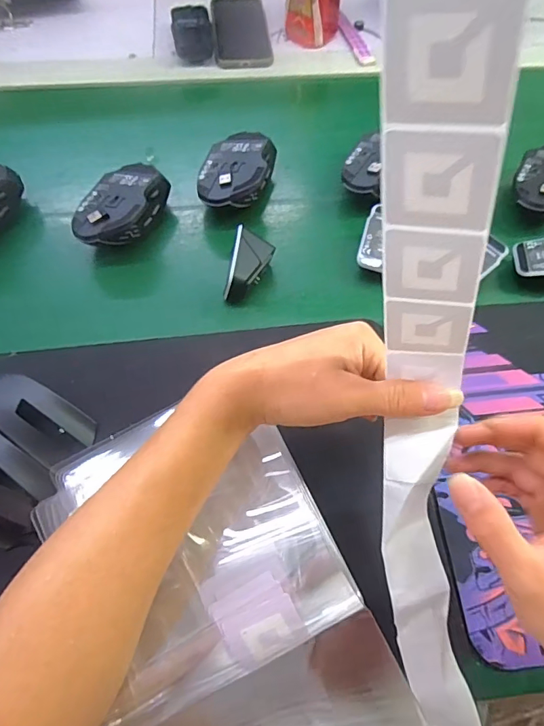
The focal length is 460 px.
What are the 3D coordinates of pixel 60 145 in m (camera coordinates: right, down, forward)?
(-0.259, -0.267, 0.563)

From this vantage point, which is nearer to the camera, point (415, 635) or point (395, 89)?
point (395, 89)

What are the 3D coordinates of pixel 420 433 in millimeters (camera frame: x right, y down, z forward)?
(90, 43, 277)

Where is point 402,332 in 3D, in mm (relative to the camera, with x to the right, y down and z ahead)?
(71, -17, 248)

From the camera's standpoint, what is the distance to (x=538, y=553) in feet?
0.790

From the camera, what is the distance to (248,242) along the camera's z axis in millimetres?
447

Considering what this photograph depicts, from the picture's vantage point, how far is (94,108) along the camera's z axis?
59.0 centimetres

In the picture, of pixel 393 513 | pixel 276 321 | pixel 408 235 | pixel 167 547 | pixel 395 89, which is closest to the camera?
pixel 395 89

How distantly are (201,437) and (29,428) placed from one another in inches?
7.70

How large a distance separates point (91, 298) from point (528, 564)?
1.380ft

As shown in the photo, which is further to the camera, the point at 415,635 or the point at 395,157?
the point at 415,635

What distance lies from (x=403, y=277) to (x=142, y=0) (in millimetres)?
735

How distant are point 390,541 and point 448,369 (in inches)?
4.72

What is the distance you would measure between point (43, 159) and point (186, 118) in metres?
0.183

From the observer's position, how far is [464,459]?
0.307 metres

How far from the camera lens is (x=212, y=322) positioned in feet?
1.466

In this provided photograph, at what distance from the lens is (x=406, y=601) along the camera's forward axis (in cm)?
30.6

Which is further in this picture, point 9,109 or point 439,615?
point 9,109

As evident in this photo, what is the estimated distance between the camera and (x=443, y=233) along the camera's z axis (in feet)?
0.628

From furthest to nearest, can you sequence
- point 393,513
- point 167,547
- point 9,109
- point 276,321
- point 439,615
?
point 9,109
point 276,321
point 439,615
point 393,513
point 167,547

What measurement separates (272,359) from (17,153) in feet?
1.636

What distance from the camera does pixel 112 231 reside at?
17.56 inches

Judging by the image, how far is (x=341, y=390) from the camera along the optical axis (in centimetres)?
25.7
